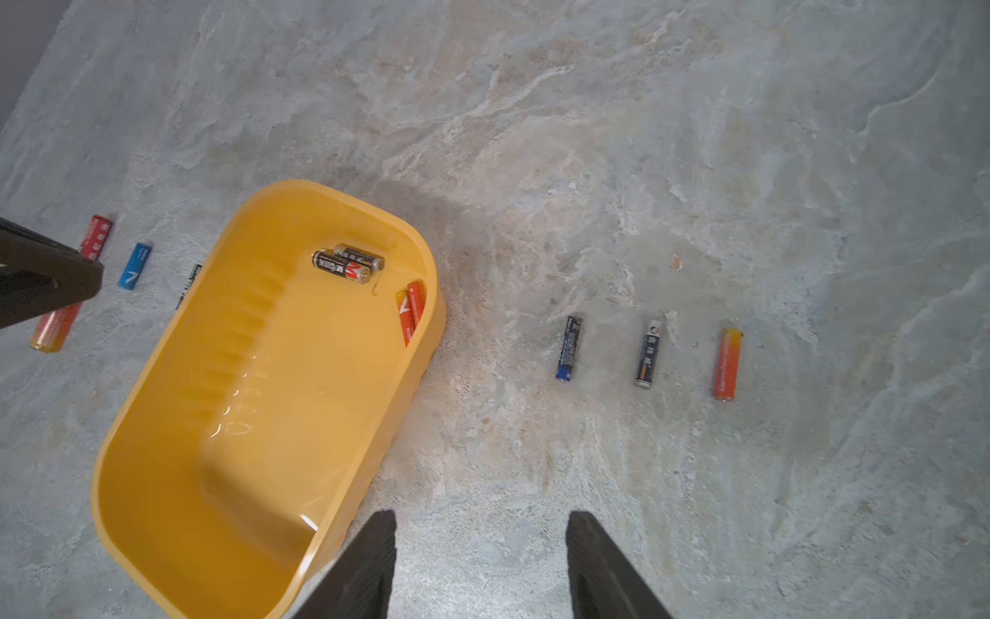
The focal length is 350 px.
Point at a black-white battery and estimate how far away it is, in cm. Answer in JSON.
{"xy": [651, 340], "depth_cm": 23.1}
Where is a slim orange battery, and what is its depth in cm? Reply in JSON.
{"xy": [414, 297], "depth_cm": 26.9}
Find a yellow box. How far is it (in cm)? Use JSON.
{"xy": [259, 420], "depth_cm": 28.2}
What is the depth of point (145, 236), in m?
0.36
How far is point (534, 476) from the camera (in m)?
0.24
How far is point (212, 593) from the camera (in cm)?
21.5
